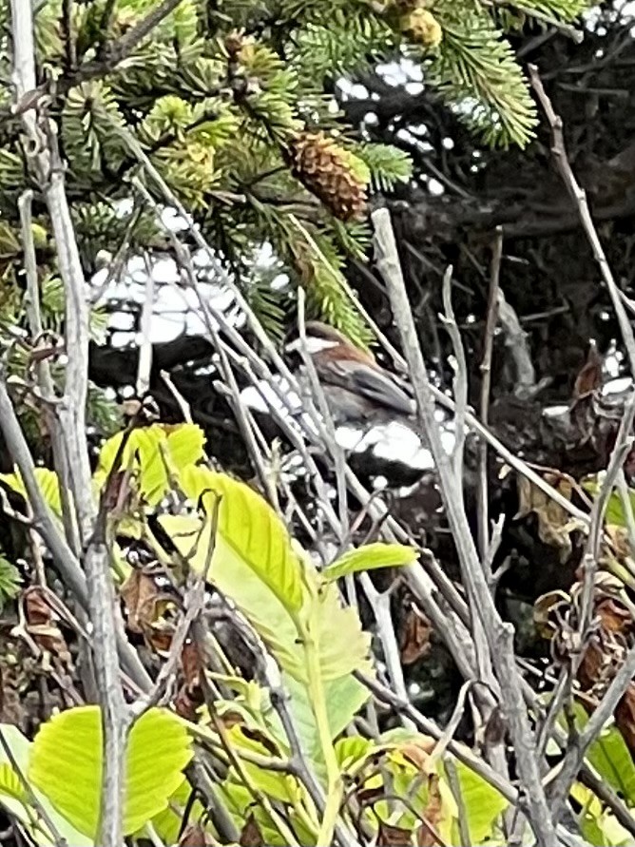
In the real scene, the broad green leaf at (x=239, y=587) and the pine cone at (x=328, y=174) are separated by 62 cm, point to point.
Seen from the camera, the pine cone at (x=328, y=174) lies further off than the broad green leaf at (x=239, y=587) by about 55 cm.
In this image, the depth of the green leaf at (x=84, y=766) is roughly 104 cm.
The distance from the camera to pixel (x=453, y=50) minus the distance to pixel (x=226, y=493) comes out to 63 cm.
